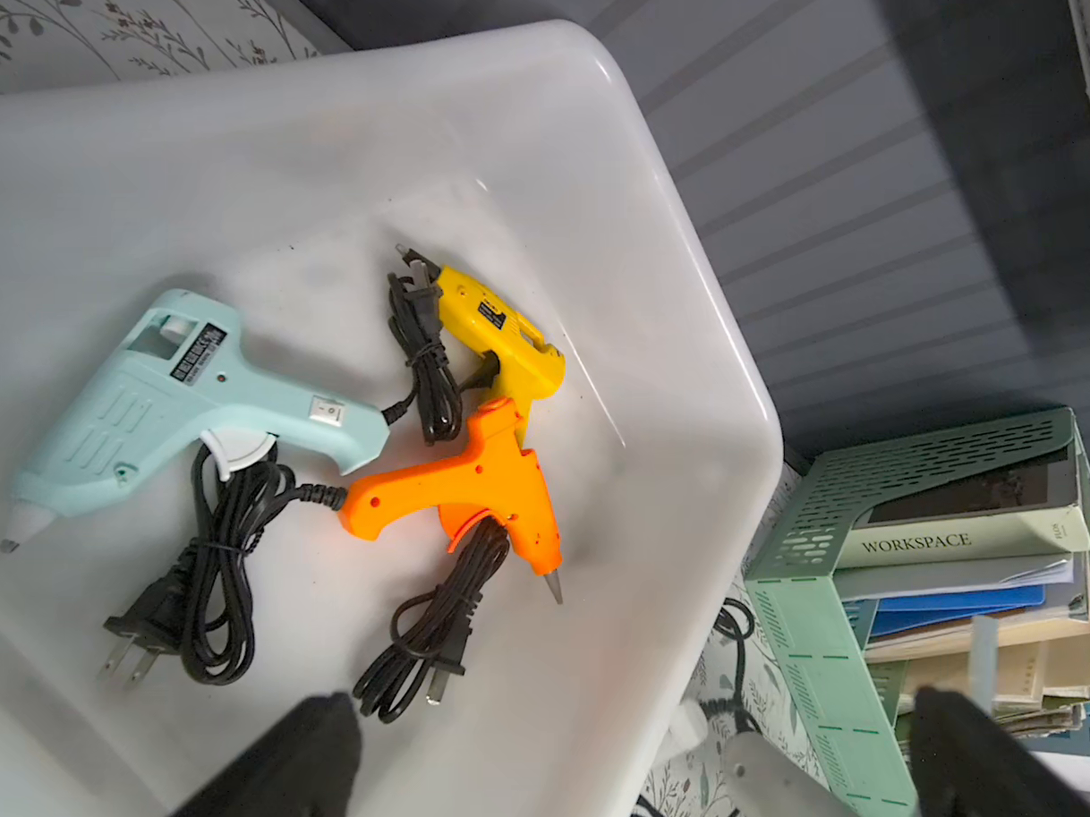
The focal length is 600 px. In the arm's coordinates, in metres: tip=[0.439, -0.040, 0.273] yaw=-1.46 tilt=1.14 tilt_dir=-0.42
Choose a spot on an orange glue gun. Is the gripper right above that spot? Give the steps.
Orange glue gun: pixel (480, 485)
Where the gripper would land: (176, 694)
Gap right in the image ≈ 0.108 m
Gap up in the image ≈ 0.097 m
Image right, in the arm's axes = (cos(yaw), sin(yaw)) = (cos(-1.46), sin(-1.46)) = (0.111, -0.994)
Image up, in the arm's axes = (-sin(yaw), cos(yaw)) = (0.994, 0.111)
Move = gap right * image right + gap up * image up = 0.108 * (0.111, -0.994) + 0.097 * (0.994, 0.111) = (0.108, -0.097) m
New position = tip + move = (0.439, -0.040) + (0.108, -0.097) = (0.547, -0.137) m
Length of the move = sqrt(0.108^2 + (-0.097)^2) = 0.145 m
Lined up (within 0.02 m)? 0.145 >= 0.02, so no
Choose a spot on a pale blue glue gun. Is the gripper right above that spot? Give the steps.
Pale blue glue gun: pixel (175, 392)
Where the gripper would land: (176, 694)
Gap right in the image ≈ -0.035 m
Gap up in the image ≈ 0.108 m
Image right, in the arm's axes = (cos(yaw), sin(yaw)) = (cos(-1.46), sin(-1.46)) = (0.111, -0.994)
Image up, in the arm's axes = (-sin(yaw), cos(yaw)) = (0.994, 0.111)
Move = gap right * image right + gap up * image up = -0.035 * (0.111, -0.994) + 0.108 * (0.994, 0.111) = (0.103, 0.047) m
New position = tip + move = (0.439, -0.040) + (0.103, 0.047) = (0.542, 0.007) m
Length of the move = sqrt(0.103^2 + 0.047^2) = 0.113 m
Lined up (within 0.02 m)? 0.113 >= 0.02, so no
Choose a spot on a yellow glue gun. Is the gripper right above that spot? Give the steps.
Yellow glue gun: pixel (480, 318)
Where the gripper would land: (176, 694)
Gap right in the image ≈ 0.102 m
Gap up in the image ≈ 0.197 m
Image right, in the arm's axes = (cos(yaw), sin(yaw)) = (cos(-1.46), sin(-1.46)) = (0.111, -0.994)
Image up, in the arm's axes = (-sin(yaw), cos(yaw)) = (0.994, 0.111)
Move = gap right * image right + gap up * image up = 0.102 * (0.111, -0.994) + 0.197 * (0.994, 0.111) = (0.207, -0.080) m
New position = tip + move = (0.439, -0.040) + (0.207, -0.080) = (0.646, -0.120) m
Length of the move = sqrt(0.207^2 + (-0.080)^2) = 0.222 m
Lined up (within 0.02 m)? 0.222 >= 0.02, so no
